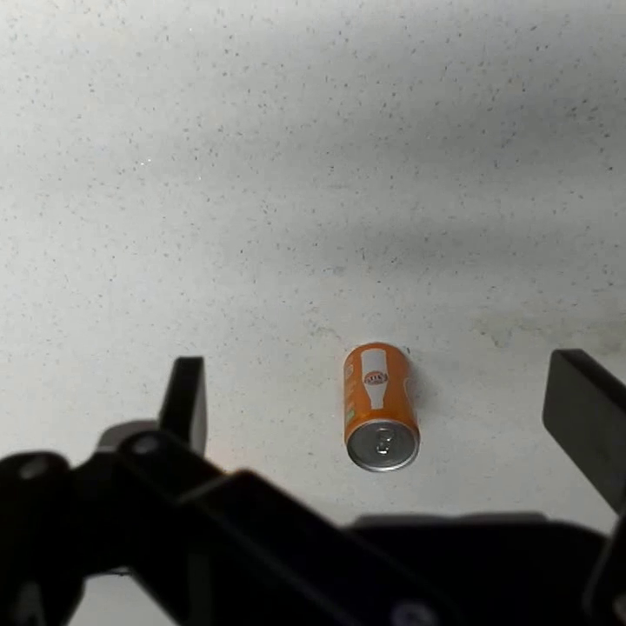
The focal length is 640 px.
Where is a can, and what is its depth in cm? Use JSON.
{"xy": [379, 420], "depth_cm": 46.0}
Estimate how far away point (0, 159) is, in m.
0.503
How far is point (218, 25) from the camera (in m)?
0.436
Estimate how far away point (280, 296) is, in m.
0.529
